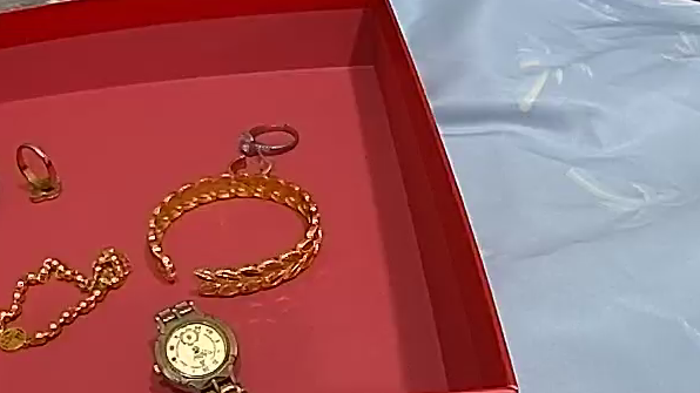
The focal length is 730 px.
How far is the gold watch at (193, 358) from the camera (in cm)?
20.2
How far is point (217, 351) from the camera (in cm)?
19.6
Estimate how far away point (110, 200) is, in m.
0.268
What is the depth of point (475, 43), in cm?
31.9
